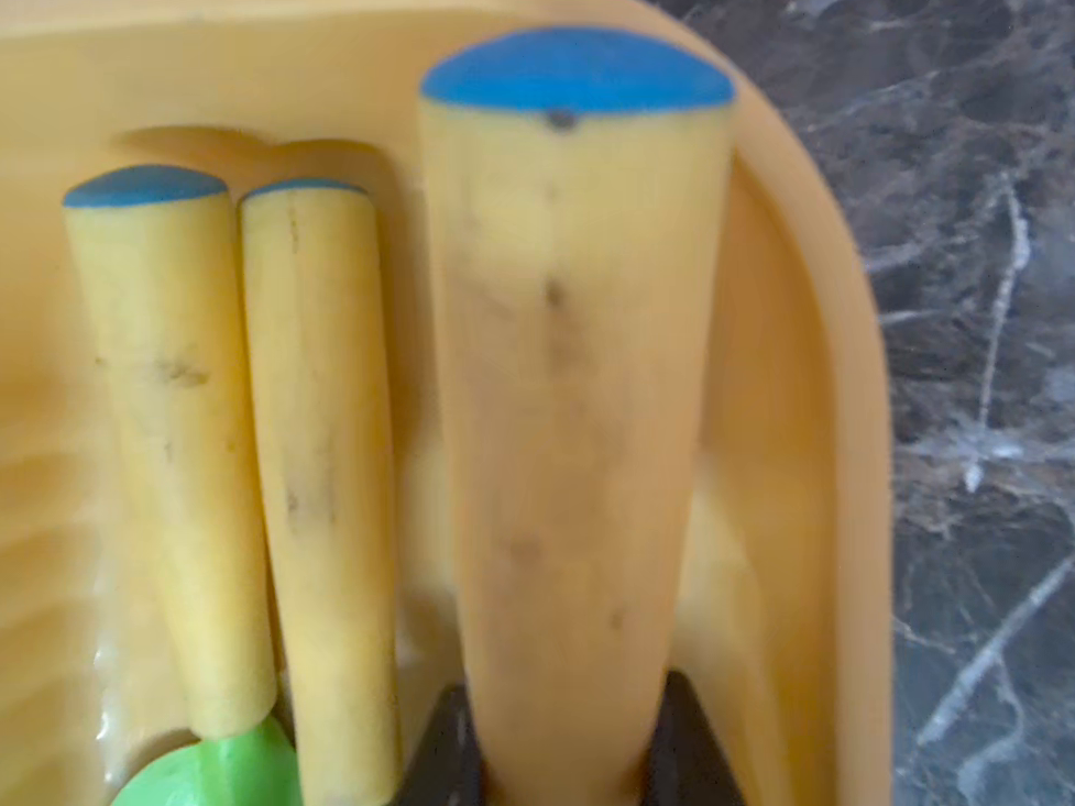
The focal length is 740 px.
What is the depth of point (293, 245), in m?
0.128
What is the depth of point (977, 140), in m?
0.136
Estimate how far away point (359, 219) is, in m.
0.132
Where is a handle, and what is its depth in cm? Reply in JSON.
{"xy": [152, 219], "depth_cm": 11.9}
